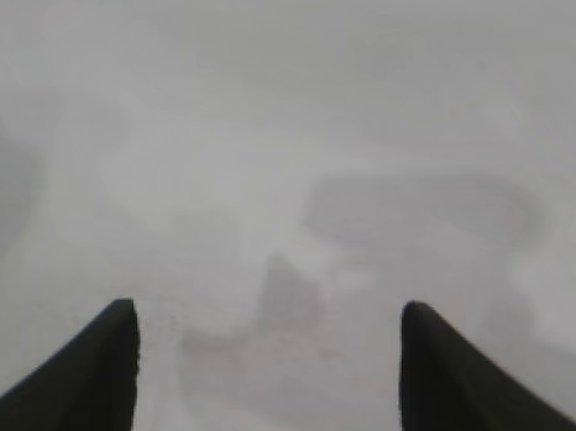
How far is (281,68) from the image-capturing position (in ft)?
0.955

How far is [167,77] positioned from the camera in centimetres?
30.3

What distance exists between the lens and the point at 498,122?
260 millimetres

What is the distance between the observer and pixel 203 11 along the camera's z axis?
30.9 centimetres

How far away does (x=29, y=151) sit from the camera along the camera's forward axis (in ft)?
1.016

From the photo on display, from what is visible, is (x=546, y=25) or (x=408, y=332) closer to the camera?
(x=408, y=332)

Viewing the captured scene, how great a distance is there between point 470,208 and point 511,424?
0.176 m

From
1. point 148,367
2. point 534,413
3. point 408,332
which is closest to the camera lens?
point 534,413

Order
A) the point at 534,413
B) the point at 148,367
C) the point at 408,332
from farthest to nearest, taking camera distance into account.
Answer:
1. the point at 148,367
2. the point at 408,332
3. the point at 534,413

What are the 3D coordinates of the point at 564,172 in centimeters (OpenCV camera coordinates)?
(10.7, -1.7, 24.9)

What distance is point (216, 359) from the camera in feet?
0.854

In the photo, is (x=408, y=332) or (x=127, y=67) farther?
(x=127, y=67)

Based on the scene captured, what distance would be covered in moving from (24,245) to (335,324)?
14.8 centimetres

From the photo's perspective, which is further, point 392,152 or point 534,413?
point 392,152

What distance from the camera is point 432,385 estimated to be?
104 mm

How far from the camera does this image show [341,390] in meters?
0.250

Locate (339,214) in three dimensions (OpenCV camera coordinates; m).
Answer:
(0.021, -0.001, 0.260)

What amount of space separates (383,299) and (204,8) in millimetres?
168

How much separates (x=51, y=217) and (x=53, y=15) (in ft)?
0.370

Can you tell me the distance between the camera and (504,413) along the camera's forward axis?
8.5cm

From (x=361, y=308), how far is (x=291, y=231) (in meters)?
0.042

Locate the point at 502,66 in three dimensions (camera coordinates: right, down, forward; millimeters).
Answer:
(91, -63, 269)

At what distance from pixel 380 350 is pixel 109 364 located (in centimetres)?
16.0
